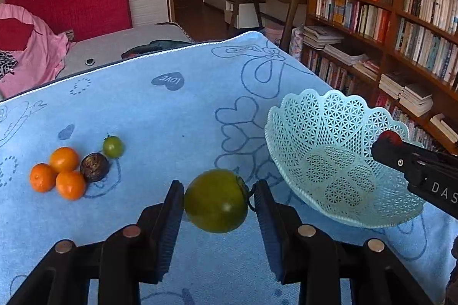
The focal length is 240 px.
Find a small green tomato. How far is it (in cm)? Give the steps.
Position in the image: (113, 146)
Opposite edges: (113, 135), (113, 159)
Apparent span = 159 − 135 = 24 px
Real span ≈ 3.1 cm
Distance from the camera = focal length × real span / apparent span = 240 × 3.1 / 24 = 31.0 cm
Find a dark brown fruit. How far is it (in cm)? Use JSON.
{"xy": [94, 167], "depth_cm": 26.2}
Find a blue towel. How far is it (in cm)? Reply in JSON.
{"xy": [153, 118], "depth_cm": 36.3}
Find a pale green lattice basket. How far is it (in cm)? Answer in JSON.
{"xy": [329, 138], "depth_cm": 30.9}
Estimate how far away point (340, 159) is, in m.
0.280
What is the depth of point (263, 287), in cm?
17.8
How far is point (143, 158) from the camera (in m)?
0.302
